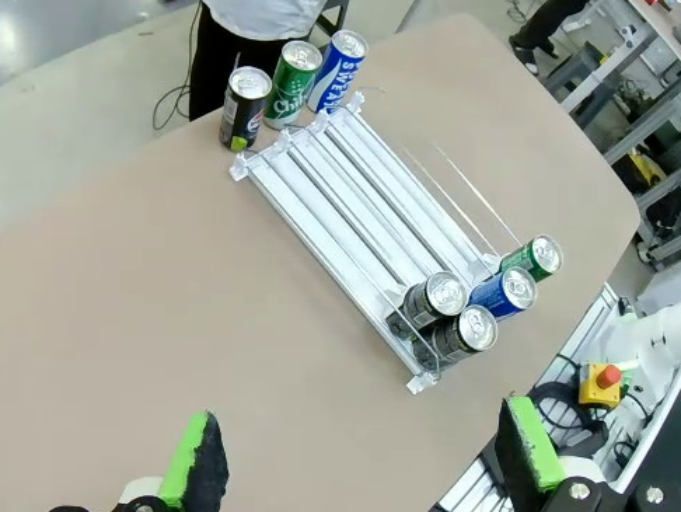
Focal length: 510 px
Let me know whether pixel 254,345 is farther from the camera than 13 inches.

Yes.

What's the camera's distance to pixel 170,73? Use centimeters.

About 176.9 centimeters.

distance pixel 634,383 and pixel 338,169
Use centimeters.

About 73.2 centimeters.

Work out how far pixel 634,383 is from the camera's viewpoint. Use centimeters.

About 89.1 centimeters.

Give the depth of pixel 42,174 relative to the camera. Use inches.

About 57.2 inches.

